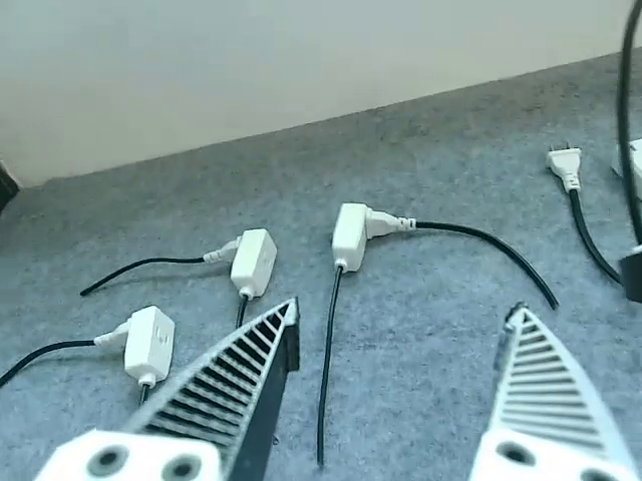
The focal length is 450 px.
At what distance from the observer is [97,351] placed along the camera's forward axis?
35.8 cm

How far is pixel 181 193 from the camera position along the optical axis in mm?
474

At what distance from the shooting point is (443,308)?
0.30m

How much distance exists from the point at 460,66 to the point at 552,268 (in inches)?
10.10

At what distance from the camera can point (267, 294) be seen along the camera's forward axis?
1.147 feet

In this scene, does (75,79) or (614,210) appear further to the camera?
(75,79)

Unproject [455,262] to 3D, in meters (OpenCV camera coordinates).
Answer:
(0.096, 0.015, 0.322)

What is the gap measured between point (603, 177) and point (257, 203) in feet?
0.94

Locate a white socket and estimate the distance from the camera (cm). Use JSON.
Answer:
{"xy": [350, 234], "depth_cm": 32.9}

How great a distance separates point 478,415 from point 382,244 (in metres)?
0.14

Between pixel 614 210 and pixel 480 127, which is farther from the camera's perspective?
pixel 480 127

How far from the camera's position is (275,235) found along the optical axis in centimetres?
39.1

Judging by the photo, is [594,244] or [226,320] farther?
[226,320]

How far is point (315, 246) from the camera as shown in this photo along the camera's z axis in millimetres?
371

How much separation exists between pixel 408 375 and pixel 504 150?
21.9 cm

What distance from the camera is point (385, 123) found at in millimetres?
461

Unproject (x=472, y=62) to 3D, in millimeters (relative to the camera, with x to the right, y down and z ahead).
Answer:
(154, -180, 460)

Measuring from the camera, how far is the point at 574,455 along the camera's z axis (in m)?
0.07

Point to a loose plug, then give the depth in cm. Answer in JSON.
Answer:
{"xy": [563, 164], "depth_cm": 34.6}
